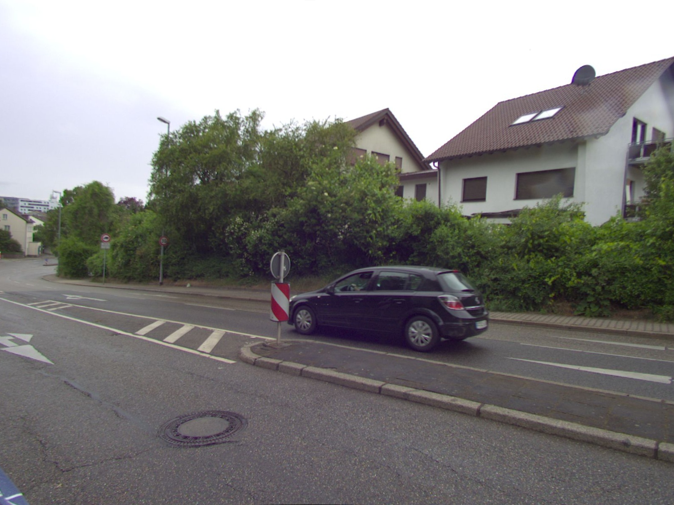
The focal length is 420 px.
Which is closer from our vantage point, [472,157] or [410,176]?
[472,157]

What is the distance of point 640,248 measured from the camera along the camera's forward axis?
1162 centimetres

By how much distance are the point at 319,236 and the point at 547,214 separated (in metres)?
10.8

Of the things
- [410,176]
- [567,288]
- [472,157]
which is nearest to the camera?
[567,288]

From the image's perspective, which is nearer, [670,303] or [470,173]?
[670,303]

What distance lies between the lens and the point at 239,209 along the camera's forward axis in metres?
21.7

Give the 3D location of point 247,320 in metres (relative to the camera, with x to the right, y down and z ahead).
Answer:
(-2.30, 1.71, 10.66)

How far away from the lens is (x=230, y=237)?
2137cm

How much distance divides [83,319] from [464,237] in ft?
39.6

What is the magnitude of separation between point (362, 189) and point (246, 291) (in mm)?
8179

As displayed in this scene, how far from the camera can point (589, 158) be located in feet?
64.4

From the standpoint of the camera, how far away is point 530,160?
22.0 metres

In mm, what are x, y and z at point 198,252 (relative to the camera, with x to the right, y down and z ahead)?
(-8361, -2, 24853)

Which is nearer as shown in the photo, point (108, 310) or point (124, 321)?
point (124, 321)

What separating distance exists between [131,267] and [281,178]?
15.6 m

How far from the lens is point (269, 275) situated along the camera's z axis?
21.6 m

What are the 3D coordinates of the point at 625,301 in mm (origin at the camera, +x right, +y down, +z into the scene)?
(7987, 1322, 12196)

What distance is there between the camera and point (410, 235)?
1690cm

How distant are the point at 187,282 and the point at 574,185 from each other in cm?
2115

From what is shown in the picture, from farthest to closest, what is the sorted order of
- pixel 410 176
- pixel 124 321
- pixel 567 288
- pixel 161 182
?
pixel 410 176
pixel 161 182
pixel 567 288
pixel 124 321

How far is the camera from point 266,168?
20.2 metres

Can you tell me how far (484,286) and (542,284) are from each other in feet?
23.1

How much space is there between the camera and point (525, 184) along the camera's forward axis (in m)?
22.4
